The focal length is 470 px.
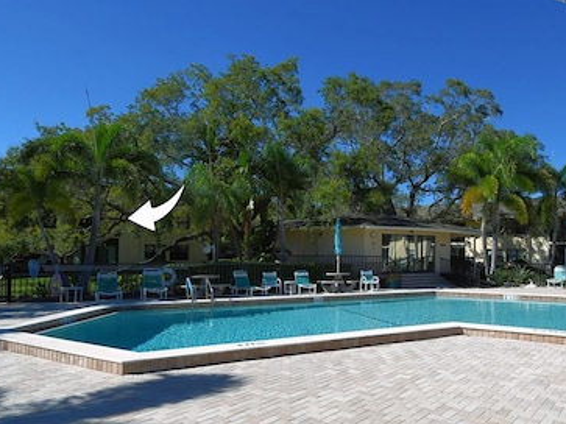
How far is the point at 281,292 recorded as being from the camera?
817 inches

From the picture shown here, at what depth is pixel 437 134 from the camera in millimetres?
33521

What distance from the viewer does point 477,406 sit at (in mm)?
4911

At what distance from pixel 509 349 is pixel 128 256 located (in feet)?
90.6

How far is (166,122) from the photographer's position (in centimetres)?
2660

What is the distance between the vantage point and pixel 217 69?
27984 millimetres

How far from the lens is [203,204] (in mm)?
20957

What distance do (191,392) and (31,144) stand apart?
16309 millimetres

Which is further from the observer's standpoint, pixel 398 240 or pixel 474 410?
pixel 398 240

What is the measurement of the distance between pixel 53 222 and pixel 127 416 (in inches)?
805

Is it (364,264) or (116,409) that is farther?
(364,264)

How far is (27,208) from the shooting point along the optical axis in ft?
57.1

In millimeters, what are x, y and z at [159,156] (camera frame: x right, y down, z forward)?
(-6206, -2822, 26290)

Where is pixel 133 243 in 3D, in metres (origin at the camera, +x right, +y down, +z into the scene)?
(-9.24, 2.11, 31.83)

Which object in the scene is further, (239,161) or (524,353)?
(239,161)

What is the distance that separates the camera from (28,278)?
19455 millimetres

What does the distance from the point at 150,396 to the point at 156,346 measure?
4837 mm

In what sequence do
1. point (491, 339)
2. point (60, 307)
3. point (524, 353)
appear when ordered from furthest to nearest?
point (60, 307) > point (491, 339) > point (524, 353)

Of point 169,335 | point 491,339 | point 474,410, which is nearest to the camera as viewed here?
point 474,410

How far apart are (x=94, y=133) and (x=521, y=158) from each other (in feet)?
68.5

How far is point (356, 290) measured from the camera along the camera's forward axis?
21.6 metres

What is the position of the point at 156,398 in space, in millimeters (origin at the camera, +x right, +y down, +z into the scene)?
(-1459, 2217, 5765)

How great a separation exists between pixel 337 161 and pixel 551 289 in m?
14.5
